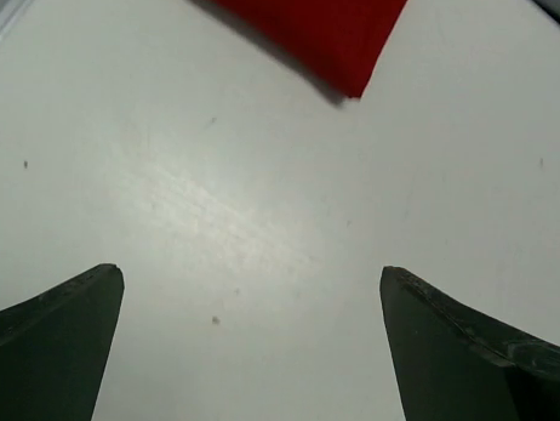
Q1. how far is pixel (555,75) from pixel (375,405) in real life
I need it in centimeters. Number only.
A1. 43.4

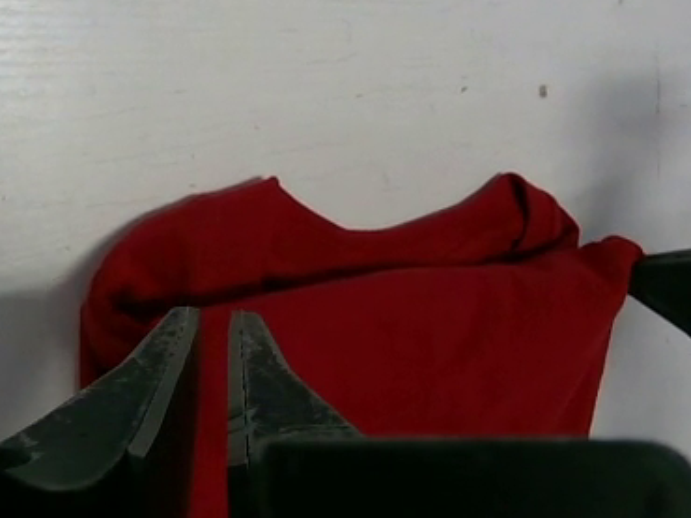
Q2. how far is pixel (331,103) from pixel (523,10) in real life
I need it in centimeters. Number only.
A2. 11.3

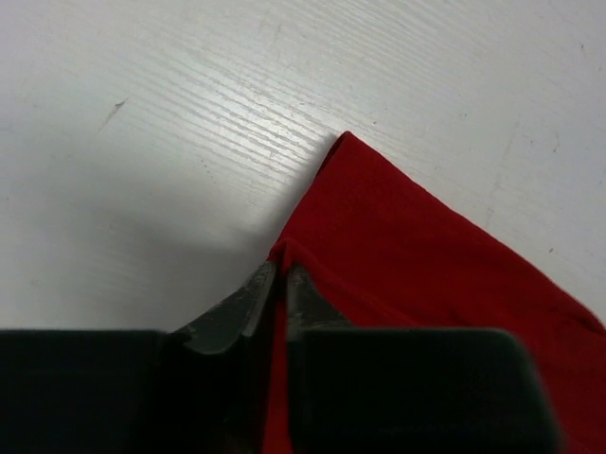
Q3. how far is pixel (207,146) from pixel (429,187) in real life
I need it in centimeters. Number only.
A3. 12.2

